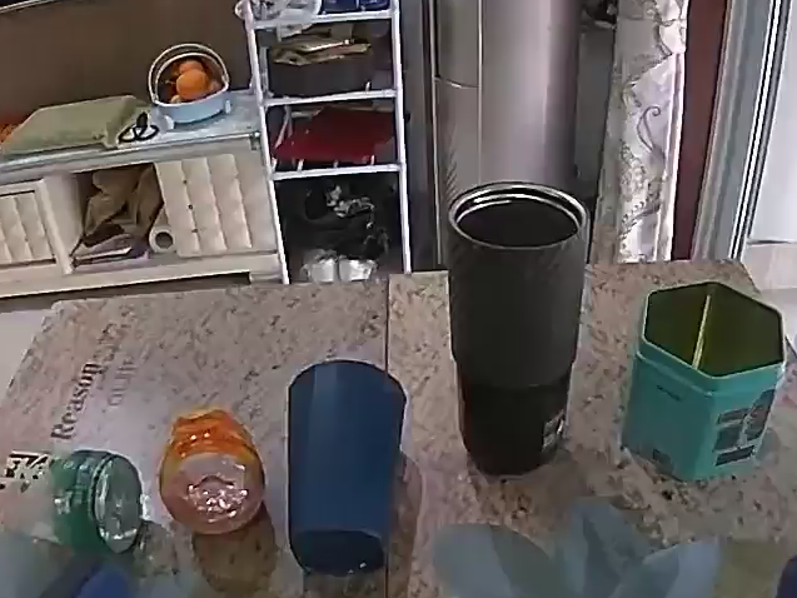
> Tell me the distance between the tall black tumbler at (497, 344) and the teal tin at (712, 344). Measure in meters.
It's about 0.192 m.
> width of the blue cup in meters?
I'd estimate 0.063 m.
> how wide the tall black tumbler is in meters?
The tall black tumbler: about 0.069 m.
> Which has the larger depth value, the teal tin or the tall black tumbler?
The teal tin is further.
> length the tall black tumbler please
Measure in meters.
About 0.179 m.
